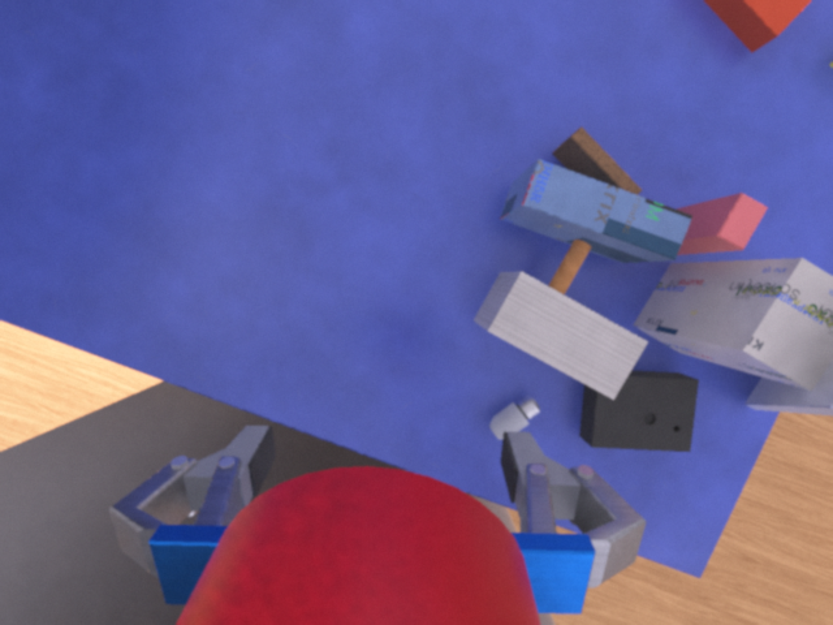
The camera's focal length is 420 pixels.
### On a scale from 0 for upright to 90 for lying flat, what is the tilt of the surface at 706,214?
0°

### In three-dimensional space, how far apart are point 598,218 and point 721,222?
7.7 centimetres

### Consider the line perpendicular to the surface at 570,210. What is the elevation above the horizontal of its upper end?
90°

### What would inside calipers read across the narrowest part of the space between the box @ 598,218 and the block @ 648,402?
8.3 centimetres

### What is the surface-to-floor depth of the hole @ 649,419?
0.4 centimetres

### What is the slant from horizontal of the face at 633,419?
0°

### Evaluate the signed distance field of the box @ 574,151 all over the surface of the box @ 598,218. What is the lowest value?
0.5 centimetres

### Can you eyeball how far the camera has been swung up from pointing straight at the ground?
5°

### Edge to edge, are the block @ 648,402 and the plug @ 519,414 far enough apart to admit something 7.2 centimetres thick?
no

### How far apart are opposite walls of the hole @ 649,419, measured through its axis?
0.9 centimetres

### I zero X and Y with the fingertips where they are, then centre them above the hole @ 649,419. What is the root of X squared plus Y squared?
19.1 centimetres

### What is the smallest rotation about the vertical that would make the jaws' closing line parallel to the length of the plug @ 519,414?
38°

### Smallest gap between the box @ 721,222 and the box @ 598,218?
1.7 centimetres

